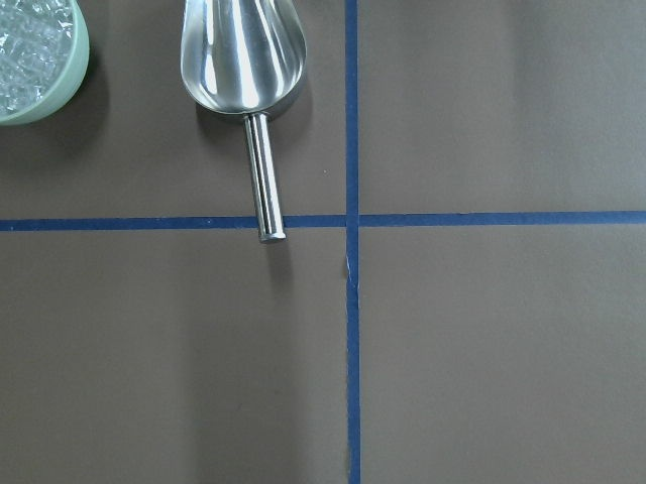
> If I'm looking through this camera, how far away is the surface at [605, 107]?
About 37.7 centimetres.
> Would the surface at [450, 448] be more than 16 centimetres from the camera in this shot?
Yes.
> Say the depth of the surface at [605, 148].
About 37.6 centimetres.
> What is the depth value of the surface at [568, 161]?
About 37.7 centimetres.
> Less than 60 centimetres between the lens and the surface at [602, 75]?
Yes.
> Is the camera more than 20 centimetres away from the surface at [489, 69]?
Yes.
